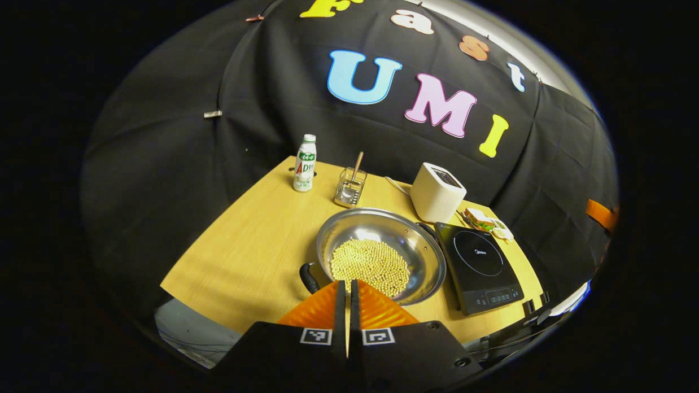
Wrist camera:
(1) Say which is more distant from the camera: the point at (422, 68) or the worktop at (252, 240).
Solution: the point at (422, 68)
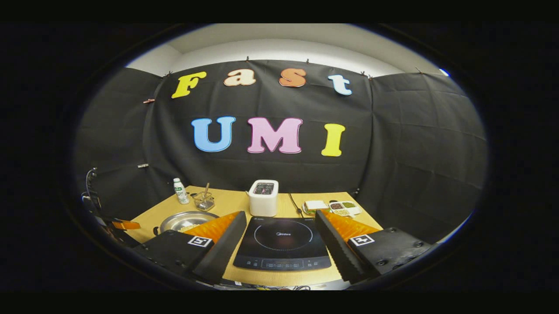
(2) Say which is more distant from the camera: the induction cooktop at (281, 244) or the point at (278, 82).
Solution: the point at (278, 82)
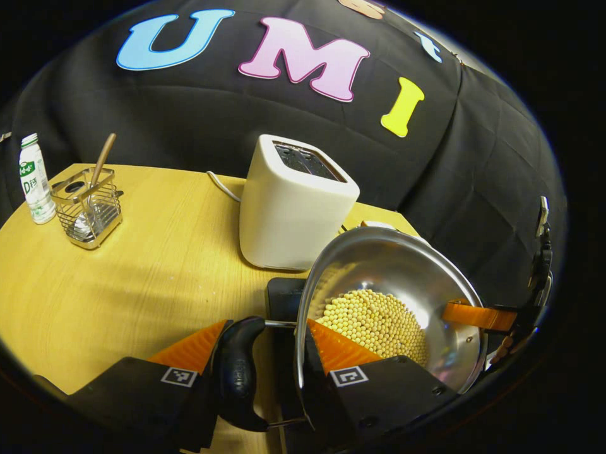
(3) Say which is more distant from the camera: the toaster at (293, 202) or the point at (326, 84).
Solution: the point at (326, 84)
